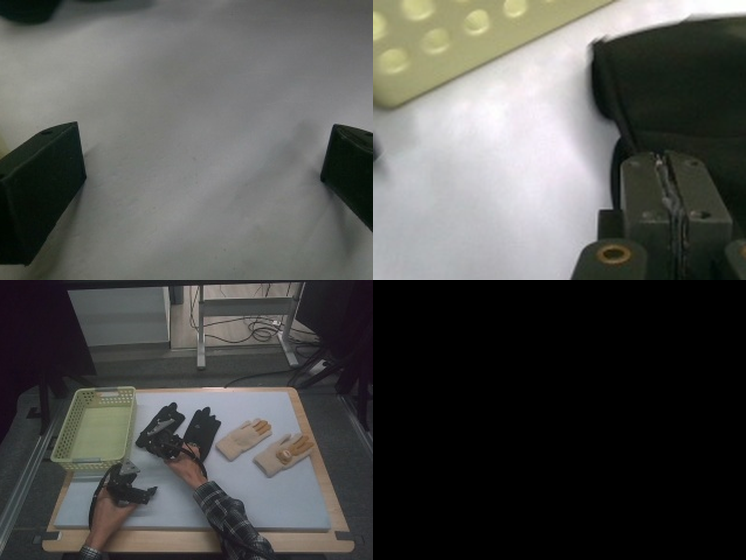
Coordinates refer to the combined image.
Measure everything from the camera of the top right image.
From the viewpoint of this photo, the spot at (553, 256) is 0.127 metres away.
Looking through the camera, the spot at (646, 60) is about 0.140 metres away.
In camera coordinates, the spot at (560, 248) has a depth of 0.128 metres.
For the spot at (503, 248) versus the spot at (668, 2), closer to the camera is the spot at (503, 248).
